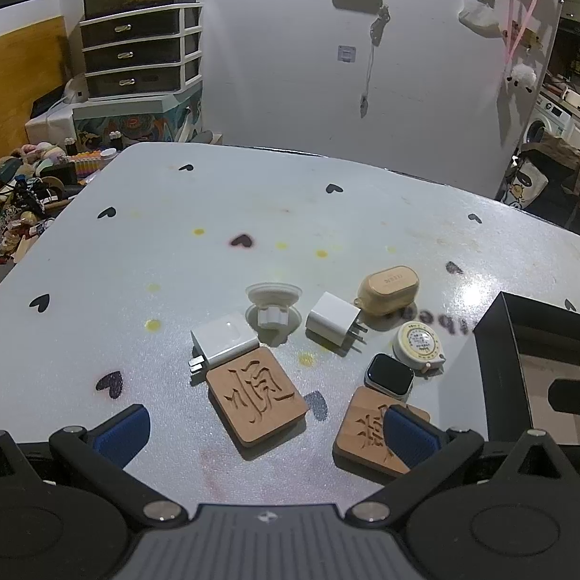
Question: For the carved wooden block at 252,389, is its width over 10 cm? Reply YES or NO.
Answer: NO

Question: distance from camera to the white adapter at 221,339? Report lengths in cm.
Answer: 31.8 cm

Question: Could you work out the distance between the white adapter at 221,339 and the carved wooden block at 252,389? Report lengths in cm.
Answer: 5.4 cm

